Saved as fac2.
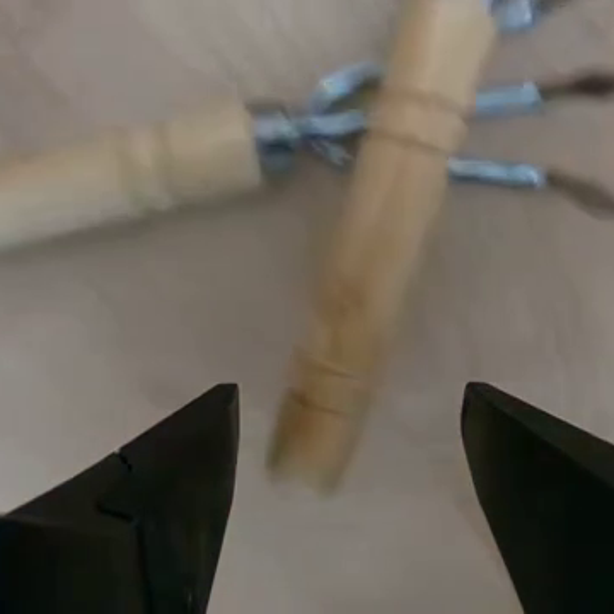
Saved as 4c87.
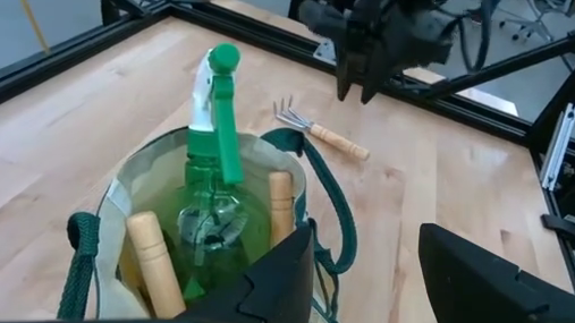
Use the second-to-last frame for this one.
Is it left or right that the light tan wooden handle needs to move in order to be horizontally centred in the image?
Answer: Left
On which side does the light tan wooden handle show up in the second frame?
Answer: Left
